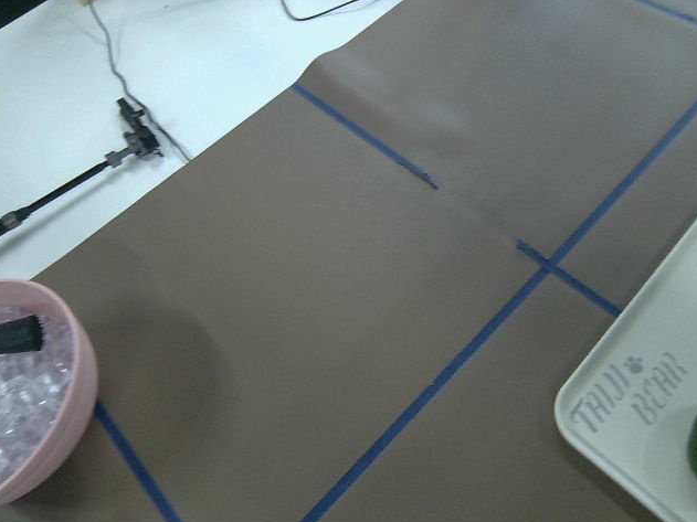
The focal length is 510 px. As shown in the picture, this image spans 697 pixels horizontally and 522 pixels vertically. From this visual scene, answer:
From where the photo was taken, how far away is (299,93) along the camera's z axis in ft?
2.18

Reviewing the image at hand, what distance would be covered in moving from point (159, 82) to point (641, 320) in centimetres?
65.2

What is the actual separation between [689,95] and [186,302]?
64.6 centimetres

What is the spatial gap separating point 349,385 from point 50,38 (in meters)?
0.73

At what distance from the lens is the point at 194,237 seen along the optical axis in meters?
0.55

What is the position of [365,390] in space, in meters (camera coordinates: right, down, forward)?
(0.015, 0.117, 0.464)

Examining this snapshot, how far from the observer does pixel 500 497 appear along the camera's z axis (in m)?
0.41

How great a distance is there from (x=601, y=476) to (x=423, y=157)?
367 mm

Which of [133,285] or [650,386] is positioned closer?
[650,386]

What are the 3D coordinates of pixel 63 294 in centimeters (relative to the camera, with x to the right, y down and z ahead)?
(-29.1, 3.4, 52.3)

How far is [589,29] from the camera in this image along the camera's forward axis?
0.71 m

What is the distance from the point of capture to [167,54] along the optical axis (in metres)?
0.74

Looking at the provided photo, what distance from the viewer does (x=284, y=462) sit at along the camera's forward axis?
0.43 meters

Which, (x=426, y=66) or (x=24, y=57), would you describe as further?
(x=24, y=57)

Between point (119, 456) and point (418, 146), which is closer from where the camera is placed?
point (119, 456)

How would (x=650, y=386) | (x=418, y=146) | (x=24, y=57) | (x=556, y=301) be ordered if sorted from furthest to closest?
(x=24, y=57) > (x=418, y=146) > (x=556, y=301) > (x=650, y=386)

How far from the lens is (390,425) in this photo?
0.45 metres

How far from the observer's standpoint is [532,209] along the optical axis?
55.8 cm

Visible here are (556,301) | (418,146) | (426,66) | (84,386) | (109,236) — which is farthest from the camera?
(426,66)

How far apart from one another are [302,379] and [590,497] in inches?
10.16

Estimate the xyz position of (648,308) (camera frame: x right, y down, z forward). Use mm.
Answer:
(286, 45, 487)

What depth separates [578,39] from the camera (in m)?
0.70

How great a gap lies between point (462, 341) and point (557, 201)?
0.662 ft
